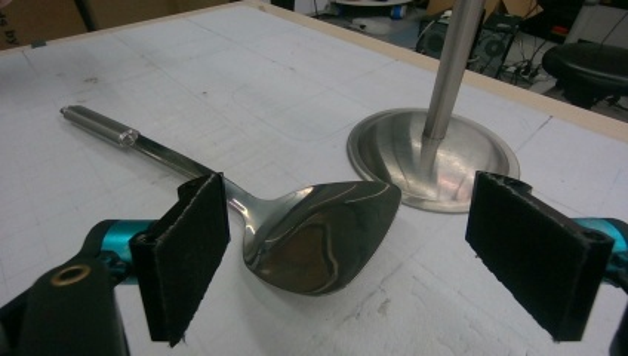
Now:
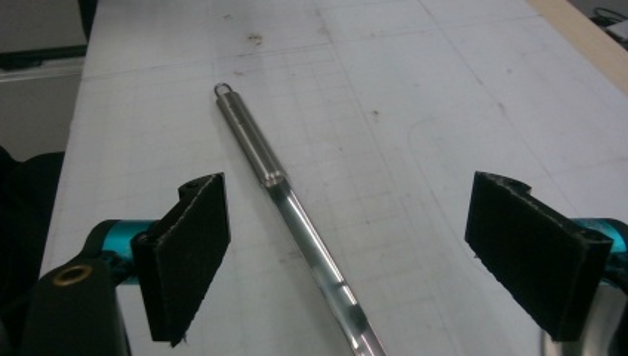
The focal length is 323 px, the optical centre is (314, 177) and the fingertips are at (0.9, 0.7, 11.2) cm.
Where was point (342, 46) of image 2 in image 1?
[168, 68]
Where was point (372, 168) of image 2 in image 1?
[210, 118]
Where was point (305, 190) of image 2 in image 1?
[162, 143]
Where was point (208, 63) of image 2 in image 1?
[49, 102]
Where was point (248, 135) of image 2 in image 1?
[97, 122]
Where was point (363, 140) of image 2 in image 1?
[199, 107]
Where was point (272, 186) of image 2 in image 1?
[130, 142]
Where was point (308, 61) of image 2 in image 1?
[142, 81]
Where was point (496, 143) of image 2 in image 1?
[293, 84]
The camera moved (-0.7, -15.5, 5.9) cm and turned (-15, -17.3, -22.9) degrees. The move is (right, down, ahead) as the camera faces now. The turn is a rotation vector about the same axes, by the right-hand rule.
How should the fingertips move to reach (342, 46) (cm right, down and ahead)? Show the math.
Match in image 1: (168, 68)
Lens distortion: small
With the camera's turn undone = (168, 68) rotated by (15, 17.3, 22.9) degrees = (333, -60)
Parallax in y = -60 - 46 = -106 px
Pixels from centre = -60 - 177 = -237 px
Depth = (focal length * move down - pixels from centre * move ahead) / parallax = (323 * (-15.5) - (-237) * 5.9) / (-106) = (-5006.5 - (-1398.3)) / (-106) = -3608.2 / (-106) = 34.0 cm
Right of the camera ≈ 3.1 cm
Down from the camera ≈ -13.9 cm
From the fingertips = (right, down, depth) - fingertips = (3.1, -13.9, 34.0) - (0.9, 0.7, 11.2) = (2.2, -14.6, 22.8) cm
If I closed now, would that point be between the fingertips? no
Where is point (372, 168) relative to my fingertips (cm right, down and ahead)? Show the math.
Match in image 1: (210, 118)
Lens distortion: small
With the camera's turn undone = (210, 118) rotated by (15, 17.3, 22.9) degrees = (354, 10)
Parallax in y = 10 - 168 = -158 px
Pixels from centre = 10 - 177 = -167 px
Depth = (focal length * move down - pixels from centre * move ahead) / parallax = (323 * (-15.5) - (-167) * 5.9) / (-158) = (-5006.5 - (-985.3)) / (-158) = -4021.2 / (-158) = 25.5 cm
Right of the camera = (x - centre x) * depth / focal length = (372 - 314) * 25.5 / 323 = 4.6 cm
Down from the camera = (y - centre y) * depth / focal length = (168 - 177) * 25.5 / 323 = -0.7 cm
From the fingertips = (right, down, depth) - fingertips = (4.6, -0.7, 25.5) - (0.9, 0.7, 11.2) = (3.7, -1.4, 14.3) cm
If I closed now, would that point be between the fingertips? no
